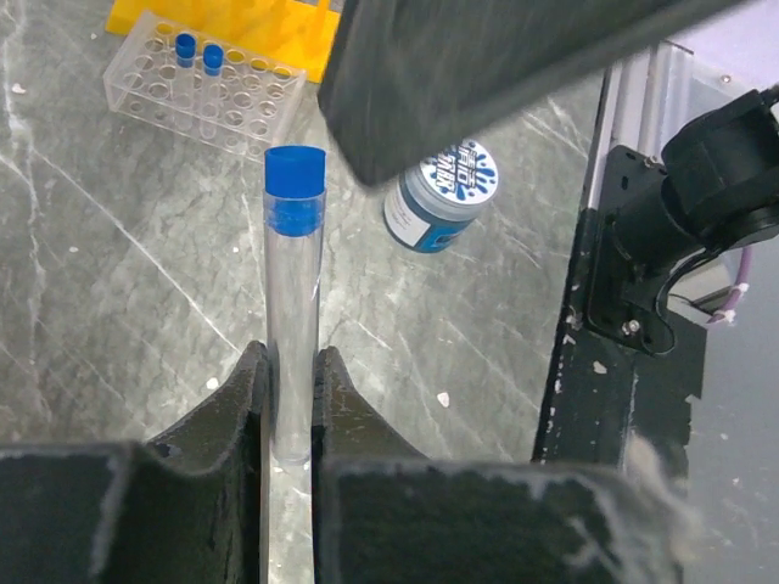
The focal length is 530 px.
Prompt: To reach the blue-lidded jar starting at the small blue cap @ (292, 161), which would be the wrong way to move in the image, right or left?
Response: left

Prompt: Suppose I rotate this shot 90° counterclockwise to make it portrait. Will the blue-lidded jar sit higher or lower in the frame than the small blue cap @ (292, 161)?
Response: higher

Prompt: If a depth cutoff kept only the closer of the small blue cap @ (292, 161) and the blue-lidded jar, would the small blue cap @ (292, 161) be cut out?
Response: no

